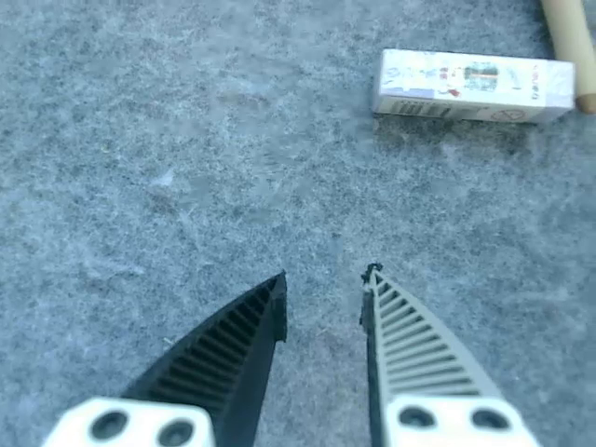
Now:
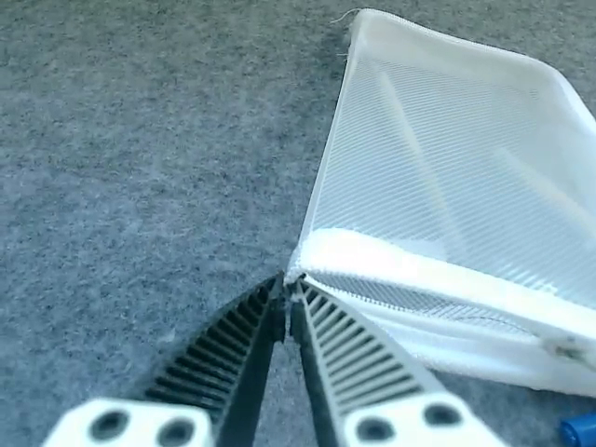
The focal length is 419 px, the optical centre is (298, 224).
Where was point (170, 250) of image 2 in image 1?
[164, 56]
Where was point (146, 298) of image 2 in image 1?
[134, 122]
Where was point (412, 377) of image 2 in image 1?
on the gripper
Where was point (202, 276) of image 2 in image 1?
[208, 96]
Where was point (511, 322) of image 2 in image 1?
out of view
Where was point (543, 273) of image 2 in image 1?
out of view
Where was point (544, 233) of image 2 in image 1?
out of view
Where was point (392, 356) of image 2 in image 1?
on the gripper
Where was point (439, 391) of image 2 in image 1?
on the gripper
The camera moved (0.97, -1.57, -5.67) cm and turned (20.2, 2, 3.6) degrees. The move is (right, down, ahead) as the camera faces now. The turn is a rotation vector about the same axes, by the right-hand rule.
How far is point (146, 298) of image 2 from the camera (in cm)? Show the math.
Match in image 1: (134, 122)
Lens distortion: small
With the camera's turn undone = (134, 122) rotated by (-20.2, -2, -3.6) degrees = (119, 282)
Disparity in x = 119 - 146 = -27 px
Pixels from centre = 119 - 298 = -179 px
Depth = (focal length * move right - pixels from centre * move ahead) / disparity = (419 * 0.97 - (-179) * (-5.67)) / (-27) = (406.43 - 1014.93) / (-27) = -608.5 / (-27) = 22.5 cm
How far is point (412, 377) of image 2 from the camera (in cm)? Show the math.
Match in image 1: it moves with the camera, so can't triangulate
Depth by eye: about 8.3 cm
